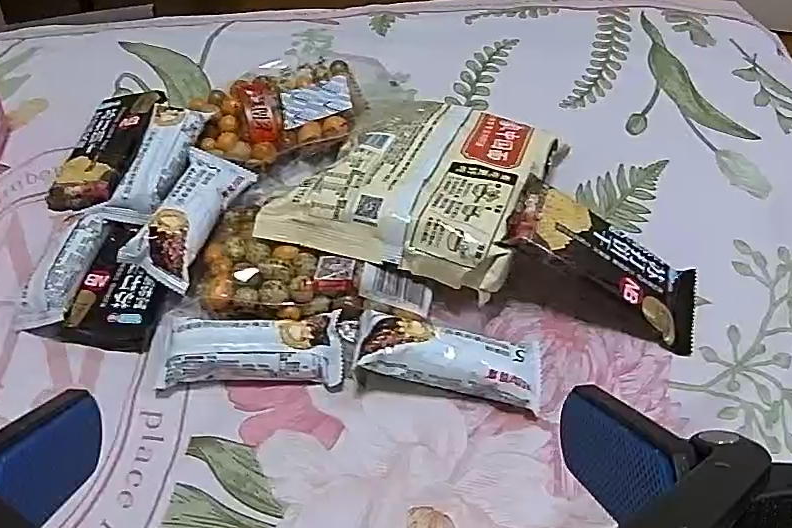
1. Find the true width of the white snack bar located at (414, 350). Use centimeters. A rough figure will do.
Approx. 3 centimeters
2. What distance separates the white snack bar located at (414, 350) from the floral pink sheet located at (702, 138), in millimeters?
Approx. 311 millimeters
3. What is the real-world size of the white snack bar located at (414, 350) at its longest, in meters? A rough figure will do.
Approx. 0.10 meters
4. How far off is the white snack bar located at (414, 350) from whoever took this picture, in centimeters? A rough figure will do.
Approx. 37 centimeters
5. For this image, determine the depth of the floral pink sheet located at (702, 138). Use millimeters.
Approx. 513 millimeters
